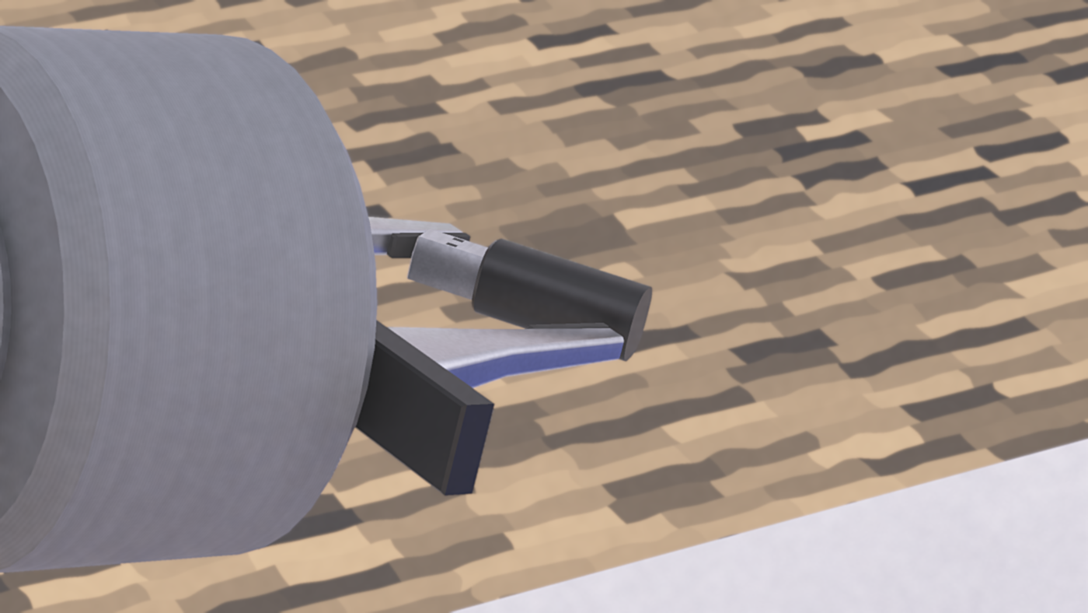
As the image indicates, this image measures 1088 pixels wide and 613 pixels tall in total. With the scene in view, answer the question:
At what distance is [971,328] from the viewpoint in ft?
9.005

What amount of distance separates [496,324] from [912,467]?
381 millimetres

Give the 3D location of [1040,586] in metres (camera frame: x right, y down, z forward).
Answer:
(0.140, 0.079, 0.944)

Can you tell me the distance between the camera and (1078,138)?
303.4cm

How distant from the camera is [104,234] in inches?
17.99

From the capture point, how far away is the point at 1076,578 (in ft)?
3.108

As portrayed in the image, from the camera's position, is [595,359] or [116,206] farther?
[595,359]

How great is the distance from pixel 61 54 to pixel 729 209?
2448 mm

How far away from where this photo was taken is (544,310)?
0.548m

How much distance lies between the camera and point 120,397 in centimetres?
46.0

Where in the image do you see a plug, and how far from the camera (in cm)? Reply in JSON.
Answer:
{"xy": [531, 285], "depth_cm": 54.7}

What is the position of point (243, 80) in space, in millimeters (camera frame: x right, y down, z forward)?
(-44, -33, 488)

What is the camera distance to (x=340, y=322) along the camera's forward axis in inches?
18.92

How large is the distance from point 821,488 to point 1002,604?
160.7 centimetres

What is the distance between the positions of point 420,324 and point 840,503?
41.2 centimetres

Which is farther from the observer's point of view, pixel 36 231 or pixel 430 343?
pixel 430 343

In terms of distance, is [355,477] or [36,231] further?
[355,477]

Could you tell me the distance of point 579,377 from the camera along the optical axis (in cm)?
267.2
